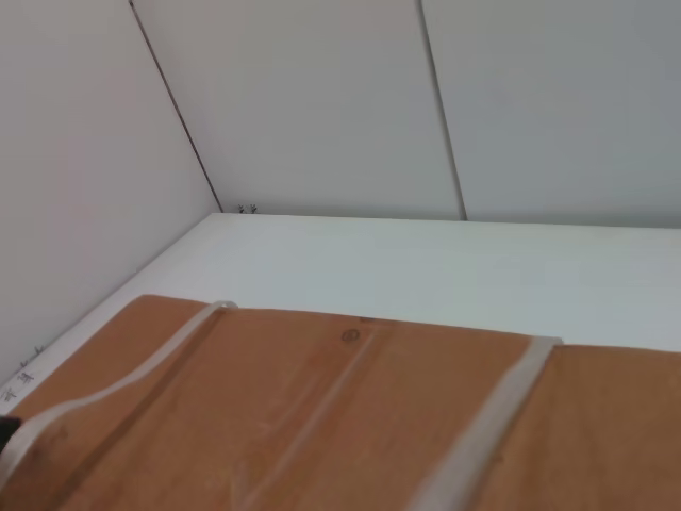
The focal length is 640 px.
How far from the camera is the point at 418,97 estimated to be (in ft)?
2.251

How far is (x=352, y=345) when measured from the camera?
0.587 m

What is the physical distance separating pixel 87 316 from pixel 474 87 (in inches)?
23.08

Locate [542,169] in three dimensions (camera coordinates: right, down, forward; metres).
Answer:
(0.195, -0.088, 0.651)

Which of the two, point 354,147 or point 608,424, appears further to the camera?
point 354,147

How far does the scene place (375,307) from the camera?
65.6 cm

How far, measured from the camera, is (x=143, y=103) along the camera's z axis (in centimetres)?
90.9

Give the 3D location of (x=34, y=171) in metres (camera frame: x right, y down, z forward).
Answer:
(-0.389, -0.106, 0.809)

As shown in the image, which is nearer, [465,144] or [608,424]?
[608,424]

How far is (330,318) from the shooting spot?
0.637 meters

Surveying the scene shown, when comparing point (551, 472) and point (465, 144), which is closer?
point (551, 472)

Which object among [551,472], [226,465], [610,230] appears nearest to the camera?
[551,472]

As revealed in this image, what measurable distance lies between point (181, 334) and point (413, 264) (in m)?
0.265

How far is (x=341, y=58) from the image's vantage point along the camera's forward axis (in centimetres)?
71.8

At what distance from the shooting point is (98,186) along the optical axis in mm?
876

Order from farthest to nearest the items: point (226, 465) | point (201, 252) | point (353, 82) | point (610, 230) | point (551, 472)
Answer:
point (201, 252) > point (353, 82) > point (610, 230) > point (226, 465) > point (551, 472)

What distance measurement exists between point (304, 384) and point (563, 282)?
25.3cm

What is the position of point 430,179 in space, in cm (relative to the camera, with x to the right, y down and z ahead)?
(9.5, -8.9, 74.2)

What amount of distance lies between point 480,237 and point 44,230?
0.547 metres

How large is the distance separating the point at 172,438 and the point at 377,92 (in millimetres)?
415

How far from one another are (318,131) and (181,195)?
0.936 feet

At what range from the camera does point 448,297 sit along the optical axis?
0.628 metres

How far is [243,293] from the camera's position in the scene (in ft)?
2.523
